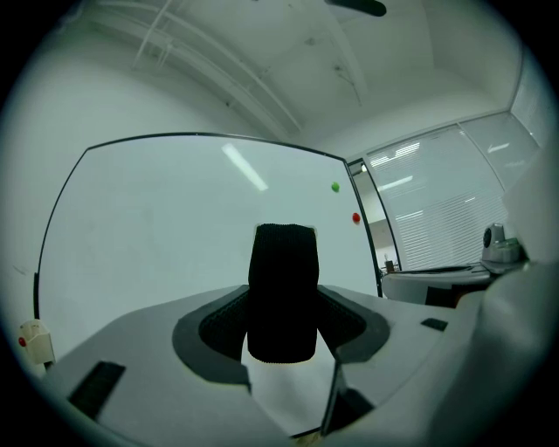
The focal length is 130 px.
The green magnet located at (336, 186) sits 393 mm from the camera.
The spot at pixel (323, 174) lies at roughly 409 mm from the camera.
From the lens, the eraser located at (281, 274) is about 91 mm away.
The distance from the camera to the spot at pixel (169, 236) is 218 mm.
The eraser located at (281, 274) and the spot at pixel (241, 182) are 279 mm apart.
The photo places the spot at pixel (284, 194) at a depth of 332 mm.
The camera's distance to the red magnet located at (355, 217) comes out to 367 mm.
